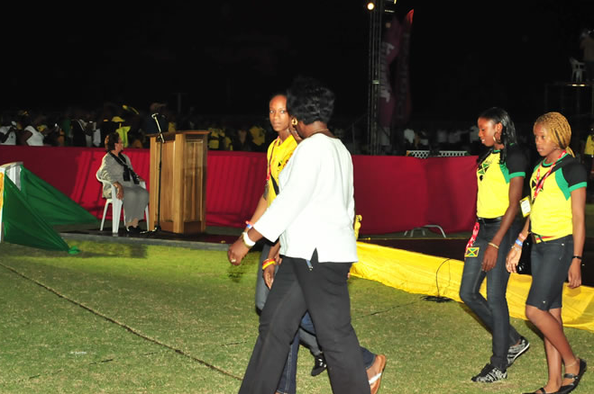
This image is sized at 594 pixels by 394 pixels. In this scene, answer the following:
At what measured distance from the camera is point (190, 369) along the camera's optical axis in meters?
5.33

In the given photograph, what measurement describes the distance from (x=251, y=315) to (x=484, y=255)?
2.53 meters

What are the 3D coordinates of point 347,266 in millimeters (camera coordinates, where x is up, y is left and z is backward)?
(-360, -260, -4096)

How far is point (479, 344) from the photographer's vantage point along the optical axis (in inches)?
241

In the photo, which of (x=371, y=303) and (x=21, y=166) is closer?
(x=371, y=303)

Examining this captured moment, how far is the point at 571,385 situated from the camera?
16.0 feet

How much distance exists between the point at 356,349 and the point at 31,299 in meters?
4.29

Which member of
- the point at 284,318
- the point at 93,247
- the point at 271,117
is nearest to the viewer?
the point at 284,318

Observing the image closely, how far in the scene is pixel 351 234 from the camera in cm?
414

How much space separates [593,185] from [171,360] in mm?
16088

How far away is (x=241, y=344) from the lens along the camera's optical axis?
235 inches

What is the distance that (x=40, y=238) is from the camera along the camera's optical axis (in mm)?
10074

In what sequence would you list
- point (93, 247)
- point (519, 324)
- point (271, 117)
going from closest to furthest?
point (271, 117)
point (519, 324)
point (93, 247)

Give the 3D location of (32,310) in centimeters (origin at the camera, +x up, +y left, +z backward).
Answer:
(-98, 227, -693)

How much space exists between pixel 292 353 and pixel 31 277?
462 centimetres

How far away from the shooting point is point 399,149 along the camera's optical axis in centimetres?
2203

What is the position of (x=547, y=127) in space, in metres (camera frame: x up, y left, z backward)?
(0.42, -1.52, -4.79)

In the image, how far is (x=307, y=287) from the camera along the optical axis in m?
4.06

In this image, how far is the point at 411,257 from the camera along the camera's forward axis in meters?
8.17

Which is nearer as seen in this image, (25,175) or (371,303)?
(371,303)

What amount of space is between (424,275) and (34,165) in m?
8.95

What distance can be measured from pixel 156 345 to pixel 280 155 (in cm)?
189

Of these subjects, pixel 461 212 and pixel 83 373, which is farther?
pixel 461 212
